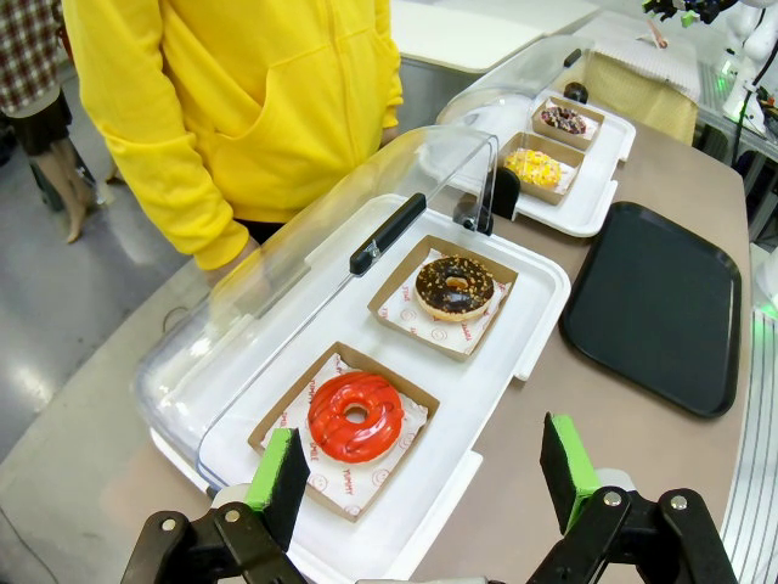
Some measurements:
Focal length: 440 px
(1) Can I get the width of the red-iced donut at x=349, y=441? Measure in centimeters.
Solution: 8.8 centimeters.
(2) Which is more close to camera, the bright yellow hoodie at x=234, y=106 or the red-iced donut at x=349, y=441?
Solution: The red-iced donut.
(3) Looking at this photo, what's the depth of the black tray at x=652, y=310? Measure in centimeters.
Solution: 52.9 centimeters.
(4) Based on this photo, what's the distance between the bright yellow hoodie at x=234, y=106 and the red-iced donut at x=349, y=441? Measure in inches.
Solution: 15.7 inches.
